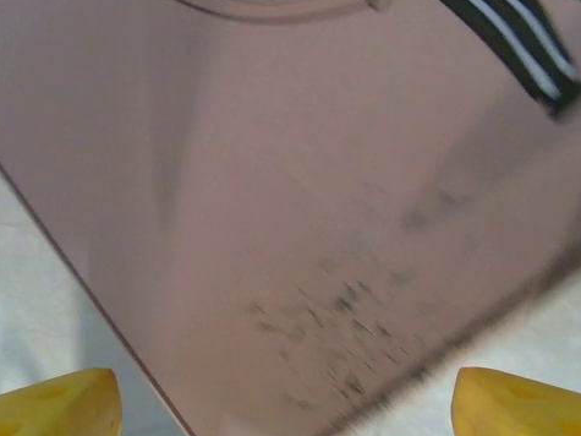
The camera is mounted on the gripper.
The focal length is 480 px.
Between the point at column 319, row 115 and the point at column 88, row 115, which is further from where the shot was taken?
point at column 88, row 115

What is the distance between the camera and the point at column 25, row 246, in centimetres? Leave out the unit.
23.6

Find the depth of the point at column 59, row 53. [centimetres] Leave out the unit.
10.4

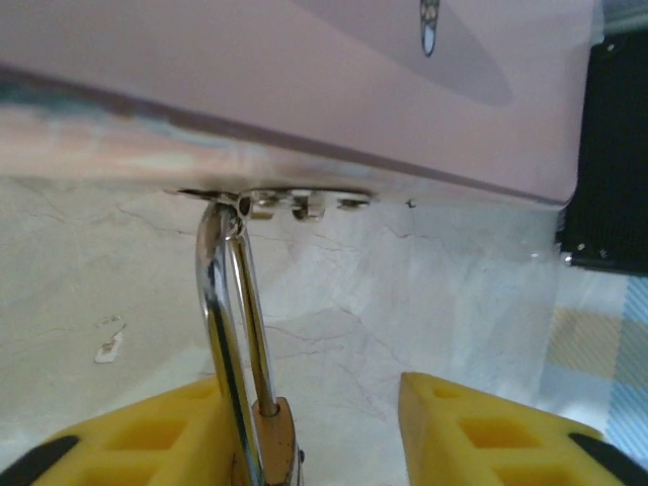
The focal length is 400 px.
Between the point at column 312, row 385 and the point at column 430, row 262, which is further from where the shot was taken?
point at column 430, row 262

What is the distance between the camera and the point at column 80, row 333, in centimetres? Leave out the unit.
10.4

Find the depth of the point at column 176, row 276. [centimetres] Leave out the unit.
12.3

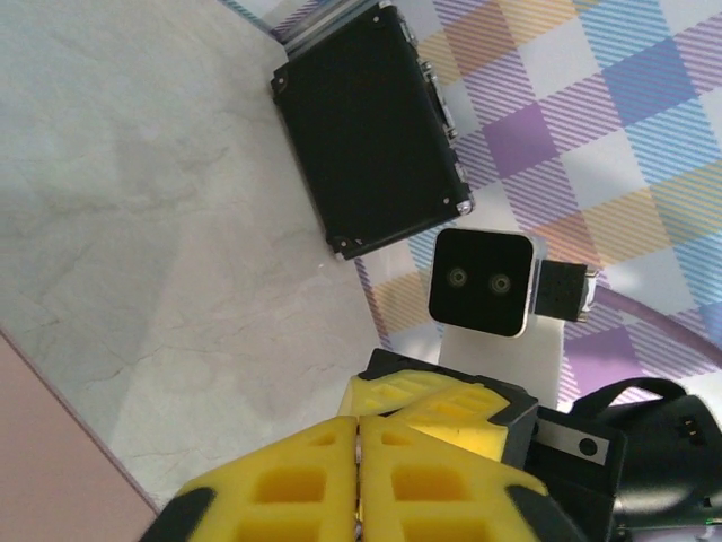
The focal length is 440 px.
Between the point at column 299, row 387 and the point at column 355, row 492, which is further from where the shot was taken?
point at column 299, row 387

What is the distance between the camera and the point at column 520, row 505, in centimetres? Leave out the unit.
5.8

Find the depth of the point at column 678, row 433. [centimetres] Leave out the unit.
19.9

